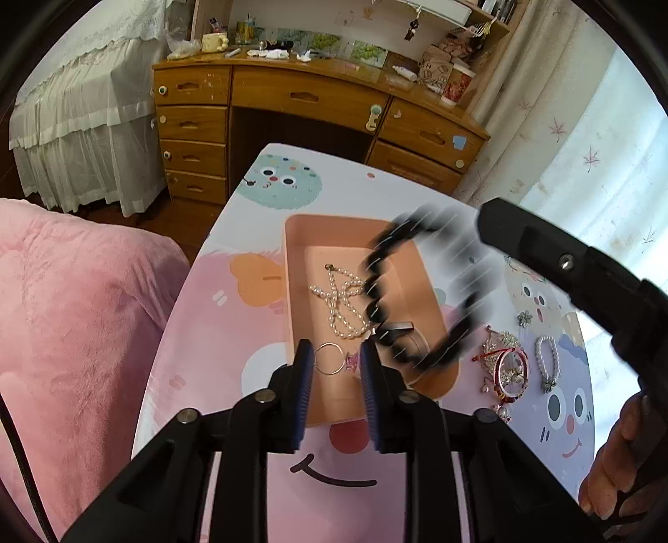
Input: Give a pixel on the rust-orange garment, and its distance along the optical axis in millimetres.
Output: I can't see the rust-orange garment here.
Input: closest to cam between the spot at pixel 251,302 and the spot at pixel 445,393?
Output: It looks like the spot at pixel 445,393 is nearer.
Input: the spot at pixel 285,193 further from lens than the spot at pixel 434,163
Output: No.
Input: Give a pixel on a wooden desk, and its distance along the optical axis in millimetres.
Output: 313,96, 624 millimeters
